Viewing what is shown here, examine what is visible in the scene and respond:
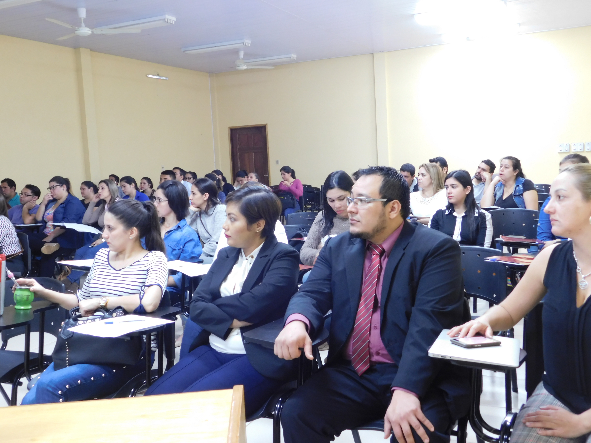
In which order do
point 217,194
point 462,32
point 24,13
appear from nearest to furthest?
point 217,194 → point 24,13 → point 462,32

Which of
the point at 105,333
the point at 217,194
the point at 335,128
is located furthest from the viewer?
the point at 335,128

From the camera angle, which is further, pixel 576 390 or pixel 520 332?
pixel 520 332

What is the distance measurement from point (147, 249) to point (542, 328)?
1.80 meters

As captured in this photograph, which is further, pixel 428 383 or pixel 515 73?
pixel 515 73

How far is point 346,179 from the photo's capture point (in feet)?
10.9

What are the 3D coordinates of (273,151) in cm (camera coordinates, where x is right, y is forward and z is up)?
(-51, 1158, 160)

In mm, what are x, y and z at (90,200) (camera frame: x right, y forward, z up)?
(-2719, 6680, 285)

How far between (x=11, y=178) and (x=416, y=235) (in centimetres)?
789

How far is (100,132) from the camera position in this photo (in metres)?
9.38

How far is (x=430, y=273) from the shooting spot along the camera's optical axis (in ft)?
5.49

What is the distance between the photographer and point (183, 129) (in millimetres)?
11273

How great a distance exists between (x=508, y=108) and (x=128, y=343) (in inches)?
356

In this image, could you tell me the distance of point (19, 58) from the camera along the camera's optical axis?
8031 millimetres

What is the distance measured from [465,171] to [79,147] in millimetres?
7298

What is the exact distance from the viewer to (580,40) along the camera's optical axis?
8.74 meters

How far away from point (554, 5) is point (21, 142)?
8456 mm

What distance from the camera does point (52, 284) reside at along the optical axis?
2426mm

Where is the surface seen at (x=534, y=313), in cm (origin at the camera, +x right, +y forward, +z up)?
(78, 164, -30)

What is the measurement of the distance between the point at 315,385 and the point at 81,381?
2.85 ft

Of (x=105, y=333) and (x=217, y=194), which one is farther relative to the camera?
(x=217, y=194)

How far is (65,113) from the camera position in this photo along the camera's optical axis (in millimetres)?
8805

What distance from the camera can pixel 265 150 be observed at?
11.7m
